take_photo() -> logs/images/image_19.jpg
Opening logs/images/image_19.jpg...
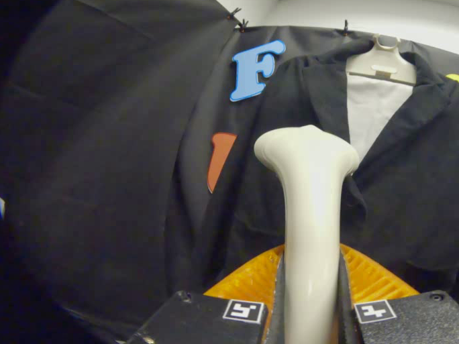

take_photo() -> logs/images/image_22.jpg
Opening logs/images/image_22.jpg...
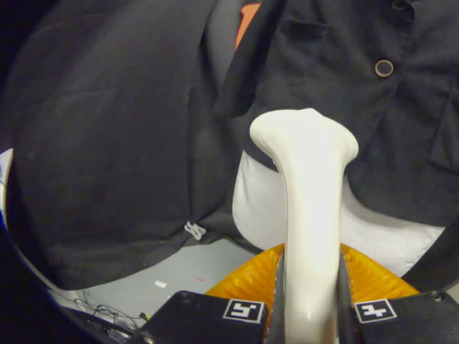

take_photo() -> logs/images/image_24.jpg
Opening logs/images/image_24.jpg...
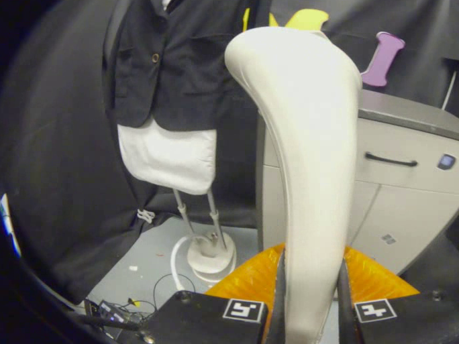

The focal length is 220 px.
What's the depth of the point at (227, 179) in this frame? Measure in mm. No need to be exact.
~987 mm
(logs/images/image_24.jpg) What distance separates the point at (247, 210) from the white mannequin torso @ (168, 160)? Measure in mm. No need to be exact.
~646 mm
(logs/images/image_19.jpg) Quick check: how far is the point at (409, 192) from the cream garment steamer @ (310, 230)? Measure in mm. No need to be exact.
~184 mm
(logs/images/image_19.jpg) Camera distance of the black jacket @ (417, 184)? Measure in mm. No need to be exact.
~189 mm
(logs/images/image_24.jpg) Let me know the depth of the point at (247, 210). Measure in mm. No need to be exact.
~1078 mm
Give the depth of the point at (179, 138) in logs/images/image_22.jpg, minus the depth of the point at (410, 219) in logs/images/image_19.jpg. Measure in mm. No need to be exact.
729 mm
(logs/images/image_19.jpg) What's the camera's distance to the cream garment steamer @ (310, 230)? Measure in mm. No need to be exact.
~113 mm
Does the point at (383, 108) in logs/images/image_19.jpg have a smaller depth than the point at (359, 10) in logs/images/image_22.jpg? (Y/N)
N
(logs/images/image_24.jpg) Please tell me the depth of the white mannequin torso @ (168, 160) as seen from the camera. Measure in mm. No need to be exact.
~531 mm
